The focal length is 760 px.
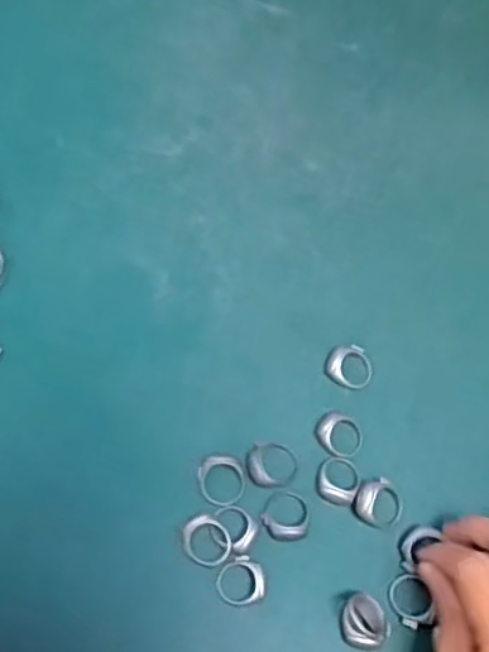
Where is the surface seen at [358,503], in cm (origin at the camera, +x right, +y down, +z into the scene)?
(5.4, 8.6, 36.6)

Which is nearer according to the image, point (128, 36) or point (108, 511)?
point (108, 511)

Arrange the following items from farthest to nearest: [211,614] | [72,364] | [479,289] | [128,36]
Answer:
[128,36] → [479,289] → [72,364] → [211,614]

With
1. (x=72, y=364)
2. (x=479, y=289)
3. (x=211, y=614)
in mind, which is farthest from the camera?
(x=479, y=289)

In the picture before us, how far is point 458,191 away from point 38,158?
24.0 centimetres

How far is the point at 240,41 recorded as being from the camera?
0.484 m

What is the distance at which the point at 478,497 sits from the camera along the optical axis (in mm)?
379

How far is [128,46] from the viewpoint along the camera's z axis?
472 millimetres

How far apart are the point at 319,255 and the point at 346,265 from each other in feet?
0.052

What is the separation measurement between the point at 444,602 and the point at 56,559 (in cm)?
17.6

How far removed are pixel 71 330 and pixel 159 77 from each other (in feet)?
0.573

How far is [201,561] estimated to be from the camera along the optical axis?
35.0 centimetres

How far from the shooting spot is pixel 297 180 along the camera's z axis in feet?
1.454

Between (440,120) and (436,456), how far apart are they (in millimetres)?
203

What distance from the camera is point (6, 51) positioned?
1.506 ft

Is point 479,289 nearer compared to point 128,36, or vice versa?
point 479,289

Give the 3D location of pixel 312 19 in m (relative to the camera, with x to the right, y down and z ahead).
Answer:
(0.042, -0.191, 0.494)

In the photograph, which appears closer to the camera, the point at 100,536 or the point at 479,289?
the point at 100,536

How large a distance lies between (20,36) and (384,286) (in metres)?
0.266

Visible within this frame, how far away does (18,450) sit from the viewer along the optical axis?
366mm

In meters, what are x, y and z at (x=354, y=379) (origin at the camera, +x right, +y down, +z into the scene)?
(0.056, 0.028, 0.395)

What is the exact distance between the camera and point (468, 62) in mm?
485

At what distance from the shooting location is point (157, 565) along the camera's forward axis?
34.9 cm
